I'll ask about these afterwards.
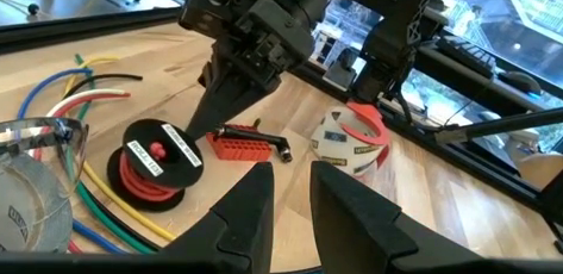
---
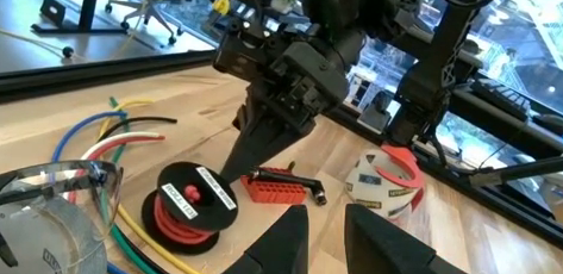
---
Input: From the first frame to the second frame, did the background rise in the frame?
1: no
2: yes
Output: 1: no
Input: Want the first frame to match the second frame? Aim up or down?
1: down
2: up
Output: 2: up
